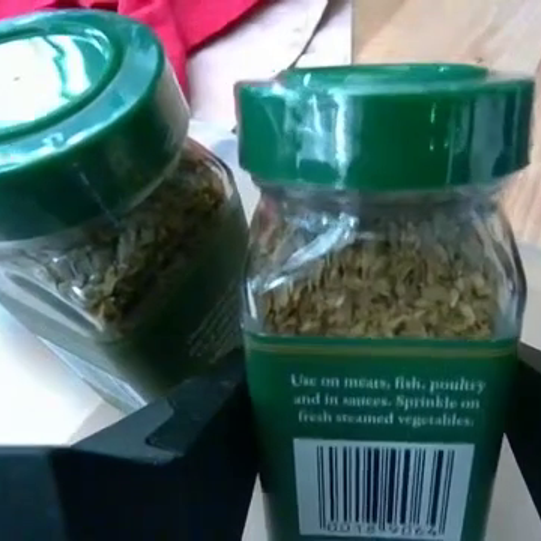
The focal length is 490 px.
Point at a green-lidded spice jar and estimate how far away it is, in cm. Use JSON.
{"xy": [385, 148], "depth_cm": 5.8}
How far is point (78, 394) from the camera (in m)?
0.163
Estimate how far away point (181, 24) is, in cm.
27.7
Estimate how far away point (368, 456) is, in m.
0.076
